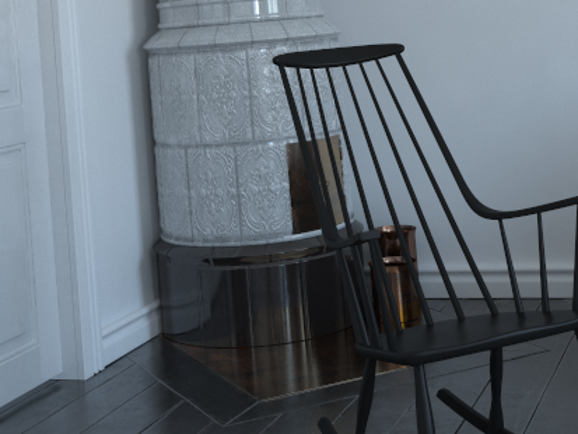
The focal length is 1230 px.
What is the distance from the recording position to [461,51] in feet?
15.0

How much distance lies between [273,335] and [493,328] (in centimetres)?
161

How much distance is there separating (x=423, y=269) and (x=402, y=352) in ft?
7.04

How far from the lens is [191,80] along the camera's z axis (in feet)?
14.0

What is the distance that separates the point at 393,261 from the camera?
459 centimetres

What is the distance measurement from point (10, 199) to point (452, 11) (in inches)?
69.8

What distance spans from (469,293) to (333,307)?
0.61 m

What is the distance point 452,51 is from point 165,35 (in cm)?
109

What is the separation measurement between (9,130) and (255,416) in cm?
113

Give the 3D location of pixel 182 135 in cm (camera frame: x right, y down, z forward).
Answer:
(-37, -28, 432)

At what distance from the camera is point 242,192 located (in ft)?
14.0

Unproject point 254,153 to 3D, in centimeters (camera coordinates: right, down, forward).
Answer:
(-12, -22, 425)

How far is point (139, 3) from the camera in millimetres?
4513

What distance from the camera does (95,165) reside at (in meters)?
4.23

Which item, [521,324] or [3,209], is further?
[3,209]

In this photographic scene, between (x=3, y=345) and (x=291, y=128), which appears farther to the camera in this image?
(x=291, y=128)

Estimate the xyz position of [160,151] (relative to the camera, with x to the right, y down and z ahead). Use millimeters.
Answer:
(-459, -232, 4454)

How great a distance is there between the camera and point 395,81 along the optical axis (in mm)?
4701

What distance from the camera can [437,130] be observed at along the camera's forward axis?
10.6ft

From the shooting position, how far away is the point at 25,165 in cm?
394

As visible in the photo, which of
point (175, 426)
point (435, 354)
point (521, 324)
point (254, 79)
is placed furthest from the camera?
point (254, 79)

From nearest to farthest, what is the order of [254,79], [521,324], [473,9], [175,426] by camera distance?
[521,324] → [175,426] → [254,79] → [473,9]
